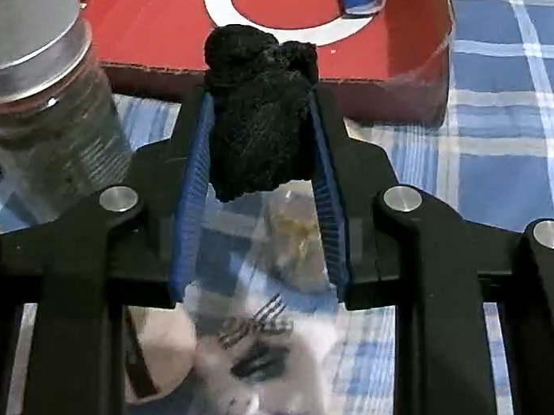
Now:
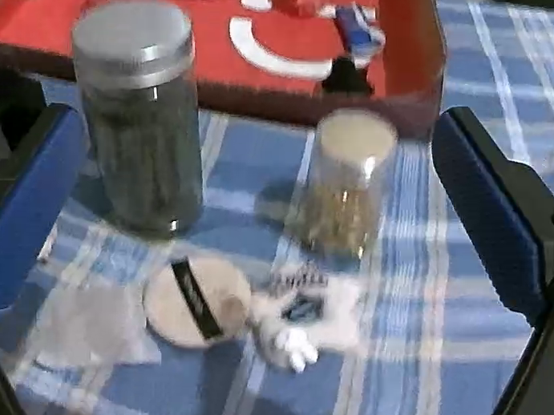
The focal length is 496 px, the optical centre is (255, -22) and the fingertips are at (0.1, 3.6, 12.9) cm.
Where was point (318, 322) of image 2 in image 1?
[278, 378]
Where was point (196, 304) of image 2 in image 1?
[129, 353]
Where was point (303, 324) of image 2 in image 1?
[258, 381]
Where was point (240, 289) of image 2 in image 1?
[184, 334]
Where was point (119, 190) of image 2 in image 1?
[43, 216]
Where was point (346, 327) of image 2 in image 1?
[314, 384]
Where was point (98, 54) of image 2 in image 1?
out of view
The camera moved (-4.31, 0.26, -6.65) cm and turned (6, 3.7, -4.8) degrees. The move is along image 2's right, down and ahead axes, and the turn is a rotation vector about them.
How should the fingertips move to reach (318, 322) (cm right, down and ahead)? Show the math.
Match in image 1: (278, 378)
Lens distortion: too large to triangulate
Depth ≈ 19.1 cm
Right of the camera ≈ 3.0 cm
Down from the camera ≈ 16.2 cm
From the fingertips = (right, down, depth) - fingertips = (3.0, 16.2, 19.1) - (0.1, 3.6, 12.9) = (2.9, 12.6, 6.2) cm
Is that point where the fingertips would close? no
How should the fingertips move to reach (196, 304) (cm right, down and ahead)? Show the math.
Match in image 1: (129, 353)
Lens distortion: too large to triangulate
Depth ≈ 19.7 cm
Right of the camera ≈ -2.8 cm
Down from the camera ≈ 15.5 cm
From the fingertips = (right, down, depth) - fingertips = (-2.8, 15.5, 19.7) - (0.1, 3.6, 12.9) = (-2.9, 11.9, 6.8) cm
Is that point where the fingertips would close? no
